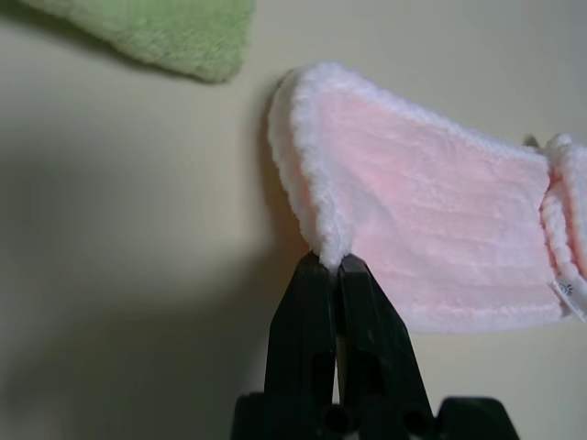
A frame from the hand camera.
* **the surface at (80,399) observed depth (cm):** 9.8
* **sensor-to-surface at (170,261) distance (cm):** 11.8
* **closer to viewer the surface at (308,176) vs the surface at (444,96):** surface at (308,176)
